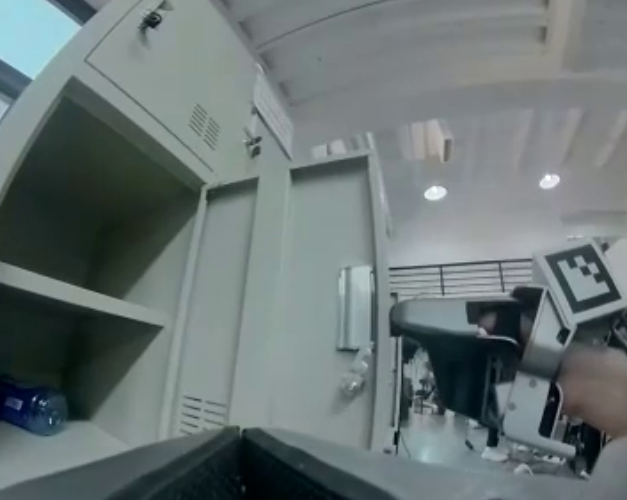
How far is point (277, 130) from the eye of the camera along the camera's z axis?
70.4 cm

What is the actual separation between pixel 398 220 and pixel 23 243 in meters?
7.181

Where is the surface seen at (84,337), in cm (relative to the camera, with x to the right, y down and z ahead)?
(-45.4, 16.5, 39.2)

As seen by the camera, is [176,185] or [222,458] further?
[176,185]

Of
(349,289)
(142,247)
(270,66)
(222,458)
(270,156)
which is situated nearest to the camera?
(222,458)

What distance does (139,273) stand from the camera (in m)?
0.402

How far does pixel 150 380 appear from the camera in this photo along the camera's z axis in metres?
0.302

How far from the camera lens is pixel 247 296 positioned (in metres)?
0.303

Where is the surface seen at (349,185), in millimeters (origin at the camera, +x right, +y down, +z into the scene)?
(45, -81, 347)

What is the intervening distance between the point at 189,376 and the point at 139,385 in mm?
108

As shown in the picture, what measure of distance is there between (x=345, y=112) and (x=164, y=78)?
162.3cm

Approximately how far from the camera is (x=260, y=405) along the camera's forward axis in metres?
0.241

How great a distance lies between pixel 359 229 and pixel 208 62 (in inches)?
17.05

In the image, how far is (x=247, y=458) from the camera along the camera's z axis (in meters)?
0.082

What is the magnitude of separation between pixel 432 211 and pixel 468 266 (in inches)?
62.16

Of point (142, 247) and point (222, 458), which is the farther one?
point (142, 247)

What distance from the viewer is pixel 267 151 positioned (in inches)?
24.60

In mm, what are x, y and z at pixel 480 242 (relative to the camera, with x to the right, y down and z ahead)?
(3953, -287, 6286)

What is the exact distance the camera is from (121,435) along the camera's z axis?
0.907 feet

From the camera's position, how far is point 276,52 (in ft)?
5.099

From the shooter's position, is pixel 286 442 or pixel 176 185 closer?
pixel 286 442

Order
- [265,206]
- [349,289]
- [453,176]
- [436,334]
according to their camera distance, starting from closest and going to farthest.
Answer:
[436,334]
[349,289]
[265,206]
[453,176]

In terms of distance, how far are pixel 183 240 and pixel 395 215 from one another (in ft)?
22.721
